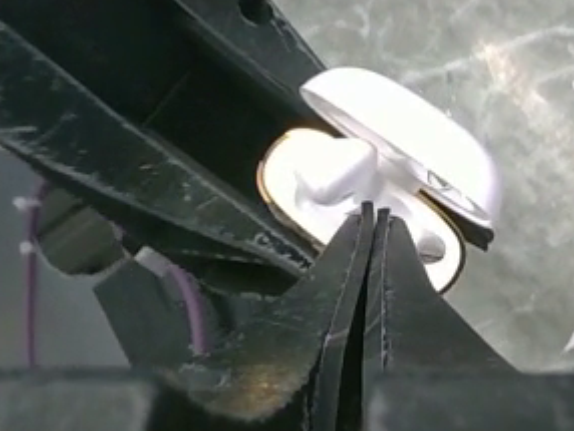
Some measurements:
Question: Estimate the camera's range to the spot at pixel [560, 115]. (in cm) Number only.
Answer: 46.4

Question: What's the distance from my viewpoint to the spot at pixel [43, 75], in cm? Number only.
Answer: 18.5

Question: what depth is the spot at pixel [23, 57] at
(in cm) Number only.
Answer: 18.3

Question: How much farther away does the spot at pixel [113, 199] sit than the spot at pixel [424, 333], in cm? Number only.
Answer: 10.6

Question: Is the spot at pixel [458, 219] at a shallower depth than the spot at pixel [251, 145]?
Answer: Yes.

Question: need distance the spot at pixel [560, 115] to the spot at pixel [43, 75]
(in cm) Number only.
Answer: 35.8

